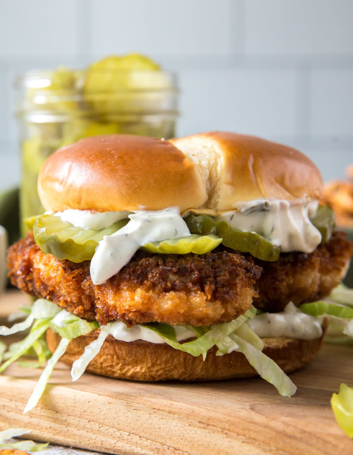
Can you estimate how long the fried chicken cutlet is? 12.1 cm.
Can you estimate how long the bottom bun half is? 10.2 cm.
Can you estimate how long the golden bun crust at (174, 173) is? 10.9 cm.
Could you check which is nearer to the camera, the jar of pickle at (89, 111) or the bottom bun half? The bottom bun half.
